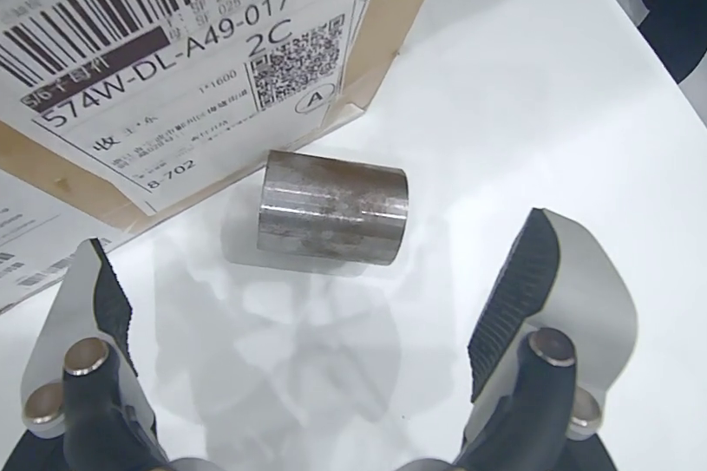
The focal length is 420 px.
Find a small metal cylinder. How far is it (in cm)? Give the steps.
Pixel: (324, 208)
Opposite edges: (261, 199), (406, 218)
Apparent span = √((406 - 261)² + (218 - 199)²) = 146 px
True span ≈ 4.9 cm
Distance = focal length · true span / apparent span = 420 · 4.9 / 146 = 14.1 cm
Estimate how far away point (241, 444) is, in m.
0.150
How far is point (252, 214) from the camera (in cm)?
16.6
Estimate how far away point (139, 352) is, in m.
0.153
